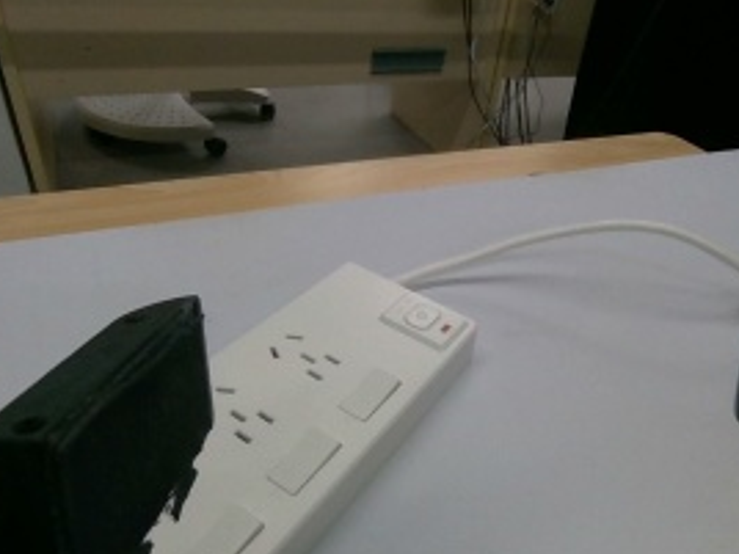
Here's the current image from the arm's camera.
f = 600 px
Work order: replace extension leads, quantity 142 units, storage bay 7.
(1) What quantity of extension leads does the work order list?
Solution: 142 units
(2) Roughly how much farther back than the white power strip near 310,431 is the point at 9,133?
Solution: By about 1005 mm.
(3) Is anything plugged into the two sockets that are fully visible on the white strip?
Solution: No, both of those sockets are empty.
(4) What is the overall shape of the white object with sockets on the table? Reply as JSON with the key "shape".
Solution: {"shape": "rectangular"}
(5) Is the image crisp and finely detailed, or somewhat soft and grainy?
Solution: The image is somewhat soft and grainy.
